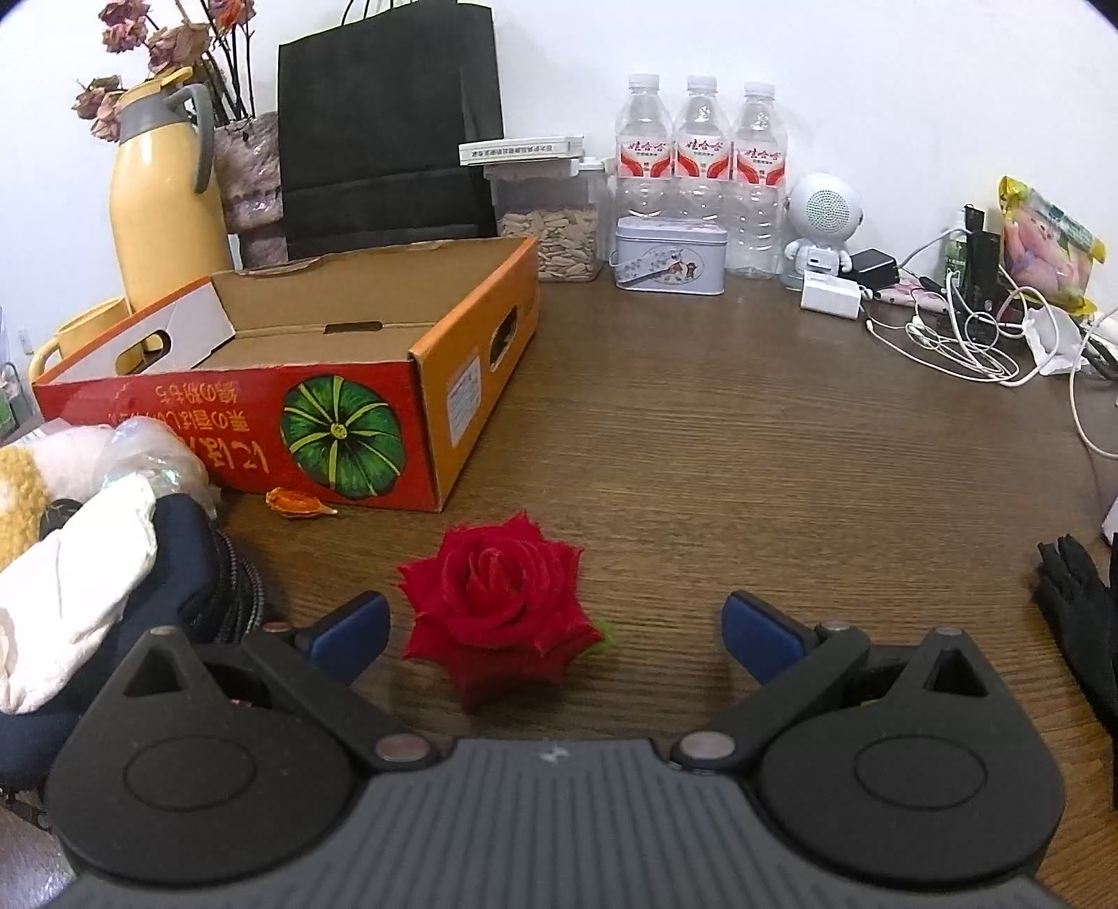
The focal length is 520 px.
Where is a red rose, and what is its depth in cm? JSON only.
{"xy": [497, 602], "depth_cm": 13.8}
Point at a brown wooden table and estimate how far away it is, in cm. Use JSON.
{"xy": [734, 434], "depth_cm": 25.7}
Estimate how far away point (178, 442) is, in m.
0.185
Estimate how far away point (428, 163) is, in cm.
42.3
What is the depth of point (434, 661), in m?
0.153
